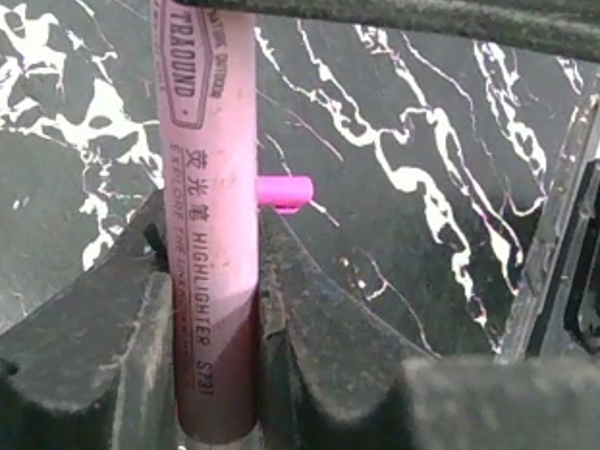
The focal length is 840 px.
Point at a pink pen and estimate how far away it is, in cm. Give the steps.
Position in the image: (201, 37)
Edges: (156, 45), (253, 39)
Apparent size = √((253 − 156)² + (45 − 39)²) = 97 px
Physical size ≈ 1.0 cm
Distance from the camera = focal length × physical size / apparent size = 840 × 1.0 / 97 = 8.7 cm
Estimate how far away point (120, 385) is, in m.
0.068
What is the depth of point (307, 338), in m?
0.084
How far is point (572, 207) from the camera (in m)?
0.515
